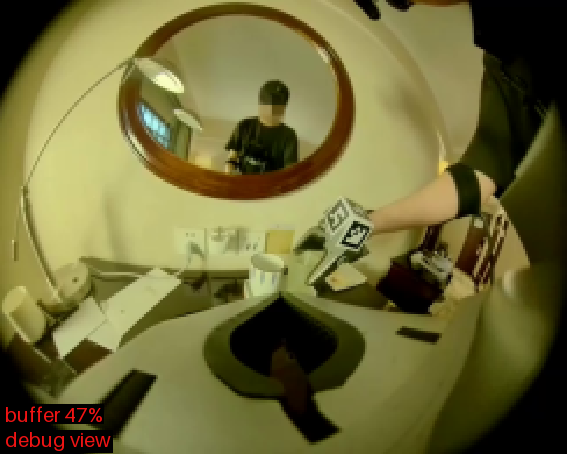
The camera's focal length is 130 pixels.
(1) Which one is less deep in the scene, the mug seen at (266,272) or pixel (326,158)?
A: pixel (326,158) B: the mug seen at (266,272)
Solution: B
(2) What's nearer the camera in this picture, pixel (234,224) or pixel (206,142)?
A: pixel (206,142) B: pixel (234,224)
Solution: A
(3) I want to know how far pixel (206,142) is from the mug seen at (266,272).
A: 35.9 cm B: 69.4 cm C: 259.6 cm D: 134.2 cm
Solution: A
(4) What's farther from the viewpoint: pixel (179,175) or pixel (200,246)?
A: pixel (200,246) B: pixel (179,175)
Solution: A
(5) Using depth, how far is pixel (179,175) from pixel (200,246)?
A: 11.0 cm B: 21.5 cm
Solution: B
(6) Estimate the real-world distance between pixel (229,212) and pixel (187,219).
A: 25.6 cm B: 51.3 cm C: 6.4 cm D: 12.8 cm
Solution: D
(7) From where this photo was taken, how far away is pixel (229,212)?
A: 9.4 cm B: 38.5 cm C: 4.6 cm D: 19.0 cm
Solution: B
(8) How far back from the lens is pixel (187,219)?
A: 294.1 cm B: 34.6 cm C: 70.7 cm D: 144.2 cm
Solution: B
